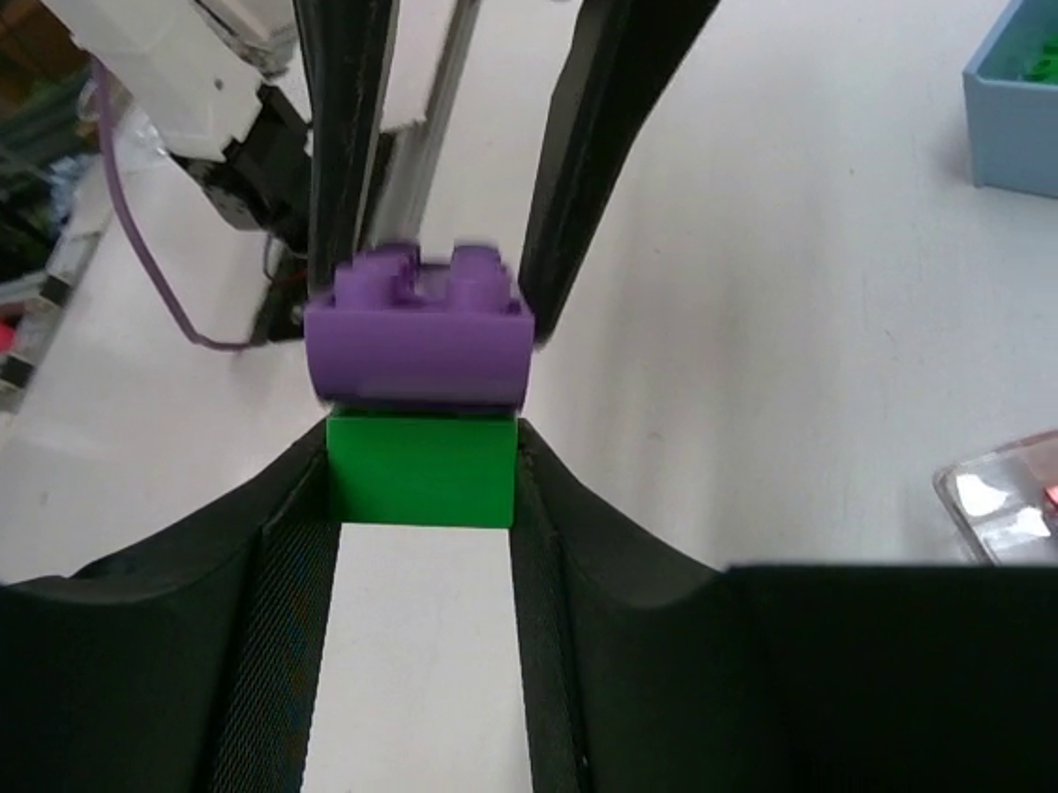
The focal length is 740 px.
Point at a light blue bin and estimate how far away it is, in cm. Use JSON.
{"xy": [1010, 113], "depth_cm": 29.4}
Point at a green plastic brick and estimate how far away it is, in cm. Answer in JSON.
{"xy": [406, 469], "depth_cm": 12.0}
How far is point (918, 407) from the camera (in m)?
0.315
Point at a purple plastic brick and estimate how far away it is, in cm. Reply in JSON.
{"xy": [409, 332], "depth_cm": 10.3}
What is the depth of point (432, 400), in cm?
10.9
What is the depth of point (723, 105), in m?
0.450
